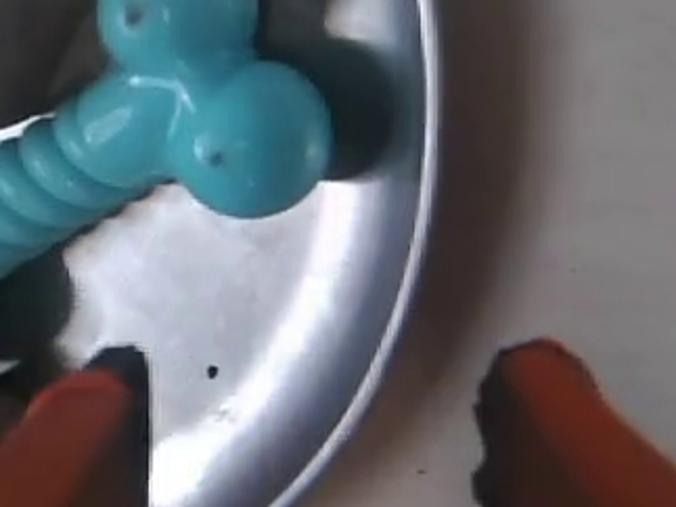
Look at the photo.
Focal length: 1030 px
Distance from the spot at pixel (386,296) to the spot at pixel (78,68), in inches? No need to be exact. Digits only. 3
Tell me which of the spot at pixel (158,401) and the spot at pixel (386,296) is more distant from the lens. spot at pixel (158,401)
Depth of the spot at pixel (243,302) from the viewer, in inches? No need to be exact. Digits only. 9
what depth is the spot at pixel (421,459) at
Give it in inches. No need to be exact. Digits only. 9
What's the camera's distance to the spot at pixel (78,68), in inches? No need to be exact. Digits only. 9
